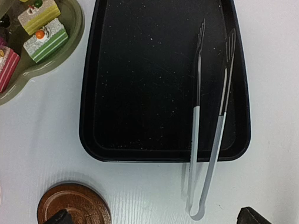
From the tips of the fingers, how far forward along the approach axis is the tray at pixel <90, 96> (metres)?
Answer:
0.193
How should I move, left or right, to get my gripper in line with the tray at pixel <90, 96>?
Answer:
left
